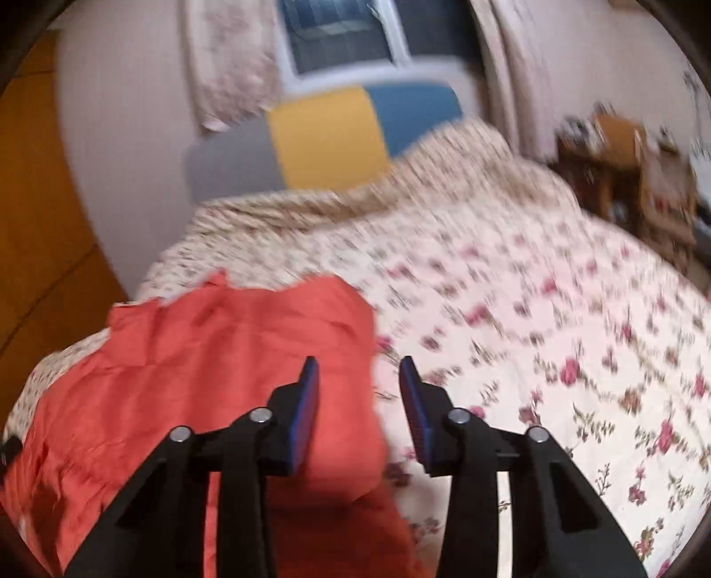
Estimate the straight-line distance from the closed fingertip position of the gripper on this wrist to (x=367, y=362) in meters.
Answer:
0.091

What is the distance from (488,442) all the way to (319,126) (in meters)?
1.006

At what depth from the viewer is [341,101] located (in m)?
0.803

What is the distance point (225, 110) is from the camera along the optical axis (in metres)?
0.847

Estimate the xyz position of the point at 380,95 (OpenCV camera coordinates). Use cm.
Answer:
(9.6, -75.3, 80.9)

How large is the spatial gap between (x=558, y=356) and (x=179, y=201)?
153.5 cm

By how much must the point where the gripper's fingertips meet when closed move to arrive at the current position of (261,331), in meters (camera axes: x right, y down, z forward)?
(-0.084, -0.007, 0.103)

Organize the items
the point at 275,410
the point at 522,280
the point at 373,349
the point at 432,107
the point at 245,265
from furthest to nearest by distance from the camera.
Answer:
the point at 432,107
the point at 245,265
the point at 522,280
the point at 373,349
the point at 275,410

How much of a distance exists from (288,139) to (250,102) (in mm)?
296

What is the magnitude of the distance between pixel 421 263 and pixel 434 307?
83 millimetres

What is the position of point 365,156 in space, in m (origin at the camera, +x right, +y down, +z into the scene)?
(0.039, -0.495, 0.868)

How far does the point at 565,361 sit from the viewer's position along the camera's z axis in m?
0.174

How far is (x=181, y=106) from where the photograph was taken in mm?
856

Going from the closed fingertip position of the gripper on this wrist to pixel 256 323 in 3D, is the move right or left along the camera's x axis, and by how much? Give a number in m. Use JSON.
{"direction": "left", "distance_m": 0.095}

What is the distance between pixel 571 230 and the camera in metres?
0.321

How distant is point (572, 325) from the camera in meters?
0.199

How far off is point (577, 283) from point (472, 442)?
0.289 m

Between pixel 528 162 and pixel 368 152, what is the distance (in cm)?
55.5

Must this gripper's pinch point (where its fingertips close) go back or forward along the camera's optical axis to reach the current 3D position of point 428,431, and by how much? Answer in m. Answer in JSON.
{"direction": "back", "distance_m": 0.058}

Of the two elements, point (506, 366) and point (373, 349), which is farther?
point (373, 349)

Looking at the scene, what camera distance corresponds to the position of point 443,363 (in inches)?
8.47

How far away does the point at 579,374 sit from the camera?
15.9 centimetres

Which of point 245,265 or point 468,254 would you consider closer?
point 468,254

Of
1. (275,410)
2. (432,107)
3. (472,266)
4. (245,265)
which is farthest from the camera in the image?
(432,107)

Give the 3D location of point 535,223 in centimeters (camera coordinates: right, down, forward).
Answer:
(29.0, -11.9, 35.8)

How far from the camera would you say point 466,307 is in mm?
260

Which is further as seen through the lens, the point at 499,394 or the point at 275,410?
the point at 499,394
